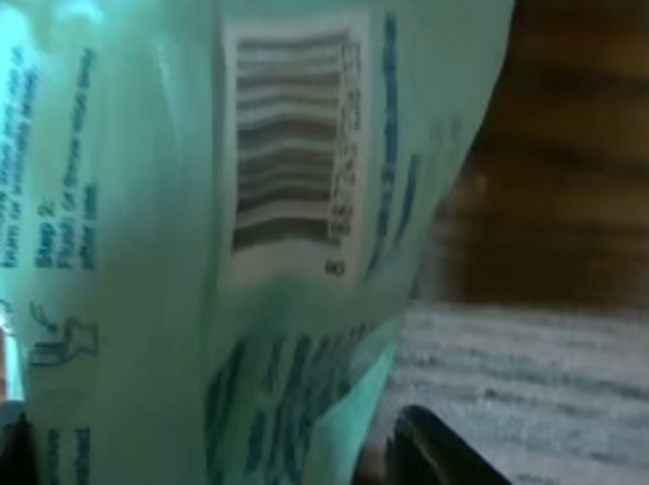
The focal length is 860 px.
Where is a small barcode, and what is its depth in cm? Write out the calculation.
Position in the image: (298, 62)
Edges: (295, 25), (295, 242)
Size in the image = 242 − 25 = 217 px
Actual size ≈ 2.1 cm
Distance from the camera = focal length × actual size / size in the image = 860 × 2.1 / 217 = 8.3 cm
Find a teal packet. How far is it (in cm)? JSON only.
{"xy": [149, 75], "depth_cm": 8.4}
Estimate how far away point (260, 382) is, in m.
0.086
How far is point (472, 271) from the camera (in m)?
0.110
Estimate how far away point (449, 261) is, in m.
0.111
